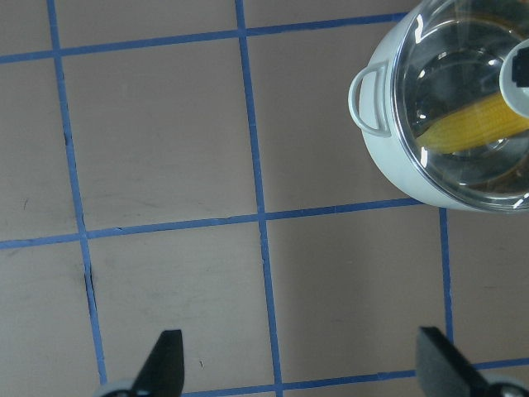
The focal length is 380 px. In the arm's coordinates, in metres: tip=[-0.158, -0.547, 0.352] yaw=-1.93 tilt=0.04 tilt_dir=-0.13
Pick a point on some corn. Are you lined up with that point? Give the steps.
Corn: at (488, 120)
Going straight down, the gripper lands at: (278, 224)
Gap right in the picture ~ 0.223 m
Gap up in the picture ~ 0.123 m
Picture right, in the arm's axes = (cos(yaw), sin(yaw)) = (cos(-1.93), sin(-1.93)) = (-0.352, -0.936)
Picture up, in the arm's axes = (-sin(yaw), cos(yaw)) = (0.936, -0.352)
Move = gap right * picture right + gap up * picture up = 0.223 * (-0.352, -0.936) + 0.123 * (0.936, -0.352) = (0.037, -0.252) m
New position = tip + move = (-0.158, -0.547) + (0.037, -0.252) = (-0.121, -0.799) m
Distance to move = sqrt(0.037**2 + (-0.252)**2) = 0.255 m
Lined up (within 0.02 m)? 0.255 >= 0.02, so no
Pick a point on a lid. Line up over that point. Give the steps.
Lid: at (461, 119)
Going straight down, the gripper lands at: (278, 224)
Gap right in the picture ~ 0.197 m
Gap up in the picture ~ 0.124 m
Picture right, in the arm's axes = (cos(yaw), sin(yaw)) = (cos(-1.93), sin(-1.93)) = (-0.352, -0.936)
Picture up, in the arm's axes = (-sin(yaw), cos(yaw)) = (0.936, -0.352)
Move = gap right * picture right + gap up * picture up = 0.197 * (-0.352, -0.936) + 0.124 * (0.936, -0.352) = (0.047, -0.228) m
New position = tip + move = (-0.158, -0.547) + (0.047, -0.228) = (-0.111, -0.775) m
Distance to move = sqrt(0.047**2 + (-0.228)**2) = 0.233 m
Already lined up (within 0.02 m)? 0.233 >= 0.02, so no
